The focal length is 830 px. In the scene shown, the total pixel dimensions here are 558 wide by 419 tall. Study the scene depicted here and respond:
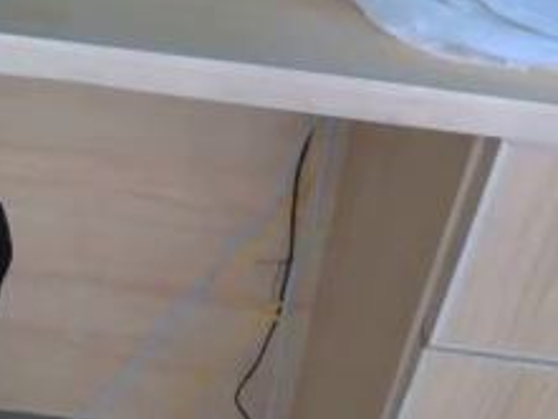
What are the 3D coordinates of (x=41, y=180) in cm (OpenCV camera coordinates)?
(-27.2, -3.3, 96.6)

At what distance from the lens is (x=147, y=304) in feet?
3.54

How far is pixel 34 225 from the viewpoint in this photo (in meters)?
1.01

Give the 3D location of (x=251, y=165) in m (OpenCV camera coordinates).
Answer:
(-0.029, -0.048, 0.926)

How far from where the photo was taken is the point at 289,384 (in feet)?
3.69

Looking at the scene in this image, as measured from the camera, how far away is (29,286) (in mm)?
1077

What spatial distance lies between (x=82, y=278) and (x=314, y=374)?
35.5 centimetres

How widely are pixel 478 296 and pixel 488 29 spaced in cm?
12.7

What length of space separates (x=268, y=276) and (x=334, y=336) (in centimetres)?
29.7

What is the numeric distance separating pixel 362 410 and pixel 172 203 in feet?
1.57

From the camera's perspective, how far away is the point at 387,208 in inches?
21.45

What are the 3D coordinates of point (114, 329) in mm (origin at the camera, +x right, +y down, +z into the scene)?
(-219, 162, 1117)

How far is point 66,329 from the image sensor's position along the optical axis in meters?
1.12

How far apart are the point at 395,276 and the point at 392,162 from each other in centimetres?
9.4

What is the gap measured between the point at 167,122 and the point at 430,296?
545 mm

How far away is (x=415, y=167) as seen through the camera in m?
0.47

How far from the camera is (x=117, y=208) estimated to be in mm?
982

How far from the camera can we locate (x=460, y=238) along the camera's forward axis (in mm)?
376
